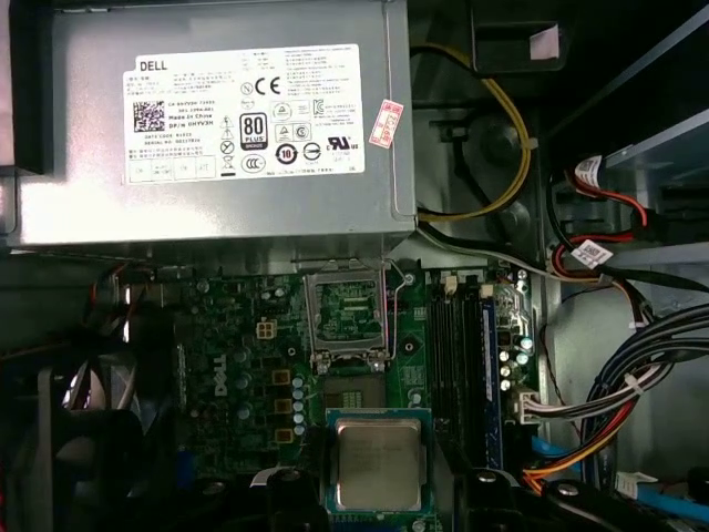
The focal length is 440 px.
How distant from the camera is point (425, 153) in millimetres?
296

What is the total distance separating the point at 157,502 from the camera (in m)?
0.10

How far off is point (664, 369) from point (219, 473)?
26.2 cm

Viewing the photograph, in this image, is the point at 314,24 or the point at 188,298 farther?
the point at 188,298

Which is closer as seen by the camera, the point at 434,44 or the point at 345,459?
the point at 345,459

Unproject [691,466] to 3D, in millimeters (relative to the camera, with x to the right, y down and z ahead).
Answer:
(228, 132, 294)

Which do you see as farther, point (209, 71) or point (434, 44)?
point (434, 44)

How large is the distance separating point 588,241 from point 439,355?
0.376 ft

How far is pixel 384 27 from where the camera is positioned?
0.470 feet

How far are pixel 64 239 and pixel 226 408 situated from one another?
170 millimetres

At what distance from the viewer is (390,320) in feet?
0.93

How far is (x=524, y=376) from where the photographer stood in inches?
11.02

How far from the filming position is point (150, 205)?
14.1 cm

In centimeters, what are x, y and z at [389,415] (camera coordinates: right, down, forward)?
(1.2, 5.1, 15.6)

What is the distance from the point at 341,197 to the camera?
0.14 metres

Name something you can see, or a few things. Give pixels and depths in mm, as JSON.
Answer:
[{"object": "silver power supply", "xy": [212, 123], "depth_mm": 142}, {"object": "cpu", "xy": [377, 461], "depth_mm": 153}, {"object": "open socket", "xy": [346, 314], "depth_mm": 283}]

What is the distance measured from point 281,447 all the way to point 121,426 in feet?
0.39

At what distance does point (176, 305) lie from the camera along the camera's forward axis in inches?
10.72
